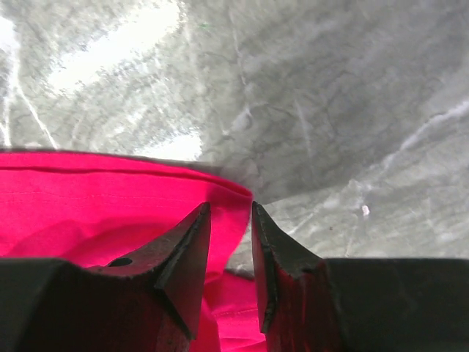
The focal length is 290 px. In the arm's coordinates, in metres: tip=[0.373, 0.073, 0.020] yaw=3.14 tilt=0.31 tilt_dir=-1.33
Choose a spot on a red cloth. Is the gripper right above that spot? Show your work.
Red cloth: pixel (72, 207)
Going straight down, the gripper lands at: (231, 203)
Gap right in the picture ≈ -0.090 m
Gap up in the picture ≈ -0.004 m
Picture right, in the arm's axes = (cos(yaw), sin(yaw)) = (cos(3.14), sin(3.14)) = (-1.000, 0.002)
Picture up, in the arm's axes = (-sin(yaw), cos(yaw)) = (-0.002, -1.000)
Move = gap right · picture right + gap up · picture up = -0.090 · (-1.000, 0.002) + (-0.004) · (-0.002, -1.000) = (0.090, 0.004) m
Goal = tip + move = (0.373, 0.073) + (0.090, 0.004) = (0.463, 0.077) m
Length of the move = √(0.090² + 0.004²) = 0.090 m
Lined up (within 0.02 m)? 0.090 ≥ 0.02, so no
